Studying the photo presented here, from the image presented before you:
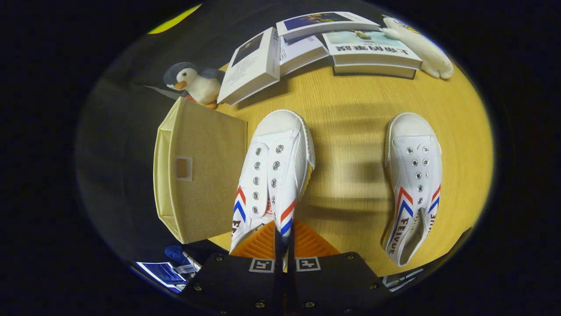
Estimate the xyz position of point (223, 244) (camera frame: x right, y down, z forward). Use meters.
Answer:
(-0.205, 0.306, 0.372)

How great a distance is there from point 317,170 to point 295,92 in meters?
0.19

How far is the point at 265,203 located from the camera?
135mm

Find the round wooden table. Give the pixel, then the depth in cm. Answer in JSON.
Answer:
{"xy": [350, 131], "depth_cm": 21.4}

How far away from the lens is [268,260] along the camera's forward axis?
6.6 centimetres

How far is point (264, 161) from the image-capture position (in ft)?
0.48

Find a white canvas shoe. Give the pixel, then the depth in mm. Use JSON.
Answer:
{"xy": [274, 171], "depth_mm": 132}

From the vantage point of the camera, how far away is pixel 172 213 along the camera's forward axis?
0.26m

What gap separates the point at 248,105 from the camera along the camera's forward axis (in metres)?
0.33

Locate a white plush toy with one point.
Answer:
[423,50]

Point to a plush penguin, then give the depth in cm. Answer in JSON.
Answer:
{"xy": [195, 83], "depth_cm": 28.4}

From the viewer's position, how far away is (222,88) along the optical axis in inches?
11.09

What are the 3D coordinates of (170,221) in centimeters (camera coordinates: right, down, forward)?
(-27.0, 15.7, 23.0)

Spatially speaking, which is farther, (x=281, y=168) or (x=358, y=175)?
(x=358, y=175)

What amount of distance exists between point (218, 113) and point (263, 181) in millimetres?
201

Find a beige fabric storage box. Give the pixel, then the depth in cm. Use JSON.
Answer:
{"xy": [199, 169], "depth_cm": 20.5}

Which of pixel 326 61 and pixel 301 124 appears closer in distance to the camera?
pixel 301 124

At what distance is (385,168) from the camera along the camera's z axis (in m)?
0.18

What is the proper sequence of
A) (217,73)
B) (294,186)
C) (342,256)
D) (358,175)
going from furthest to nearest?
1. (217,73)
2. (358,175)
3. (294,186)
4. (342,256)

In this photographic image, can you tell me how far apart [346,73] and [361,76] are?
3.2 cm

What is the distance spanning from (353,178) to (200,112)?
0.948ft

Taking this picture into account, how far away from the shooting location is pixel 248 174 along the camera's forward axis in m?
0.15
